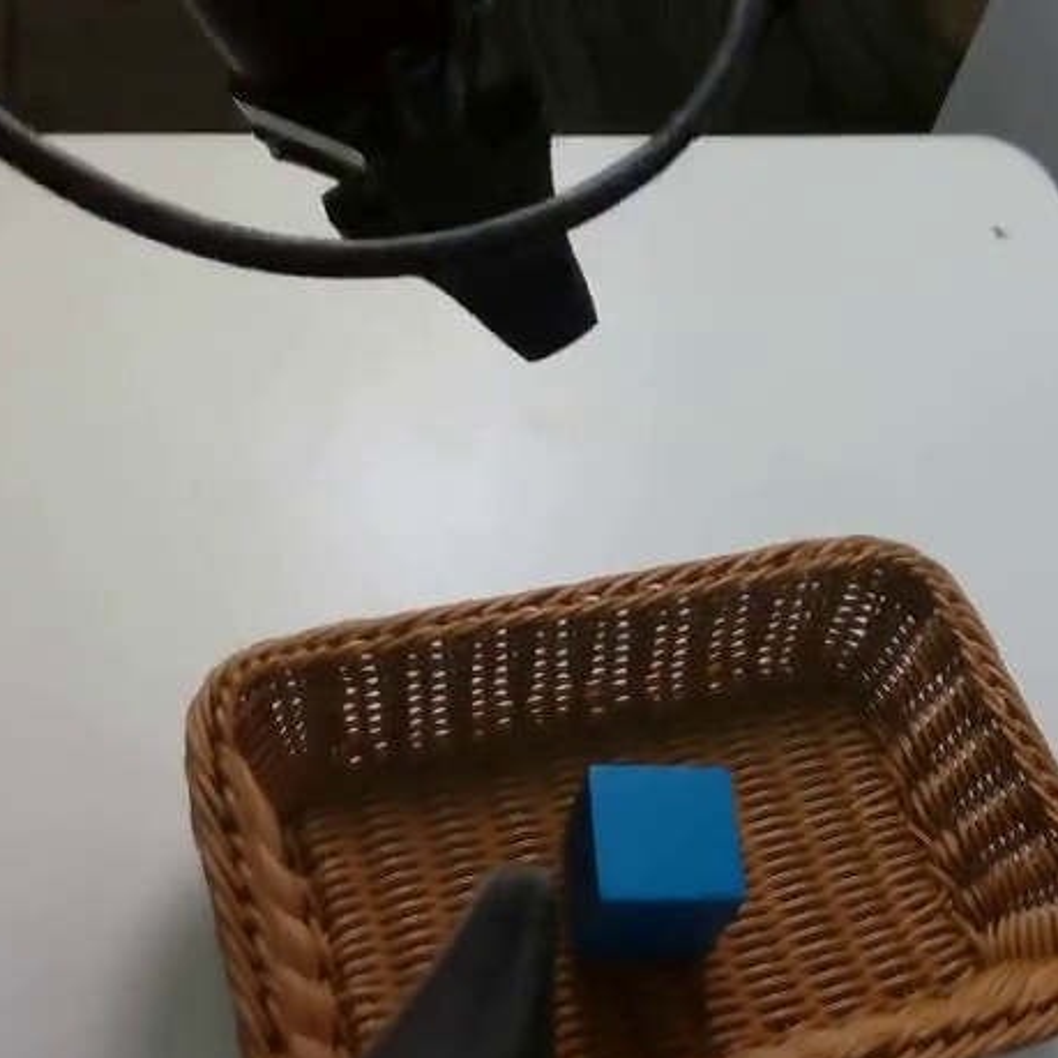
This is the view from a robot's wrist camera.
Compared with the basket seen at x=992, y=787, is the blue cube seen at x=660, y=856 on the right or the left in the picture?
left
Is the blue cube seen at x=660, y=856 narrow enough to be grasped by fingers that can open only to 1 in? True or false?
false
